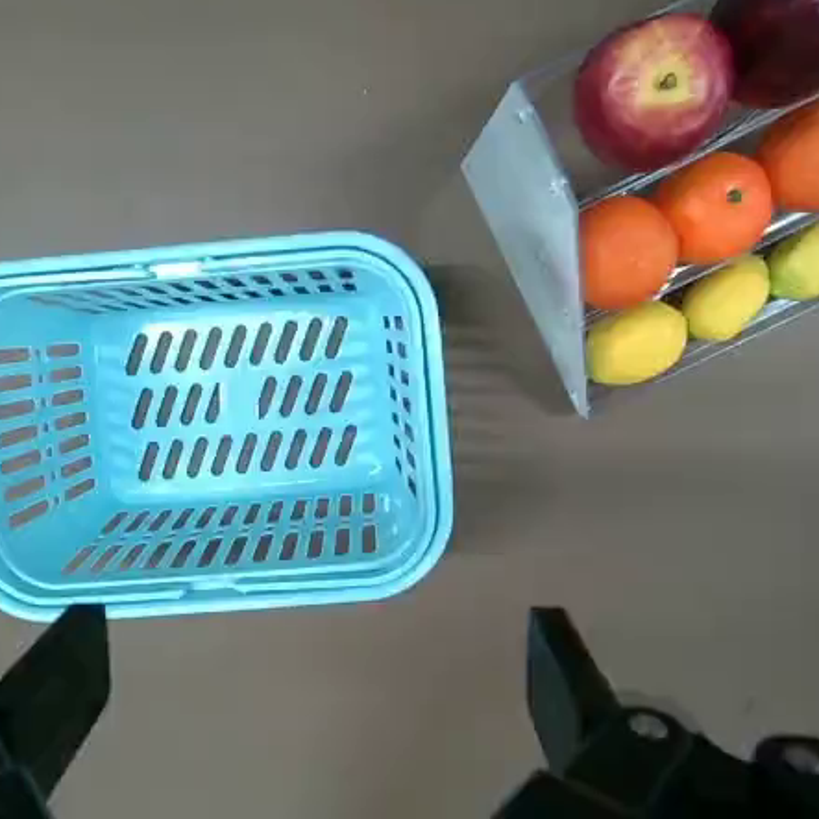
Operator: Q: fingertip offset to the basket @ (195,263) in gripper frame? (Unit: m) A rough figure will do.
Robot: Left by 0.10 m; up by 0.09 m; forward by 0.30 m.
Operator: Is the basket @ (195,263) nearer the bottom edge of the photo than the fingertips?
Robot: No.
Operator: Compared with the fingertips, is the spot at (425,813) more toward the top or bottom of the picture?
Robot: Bottom.
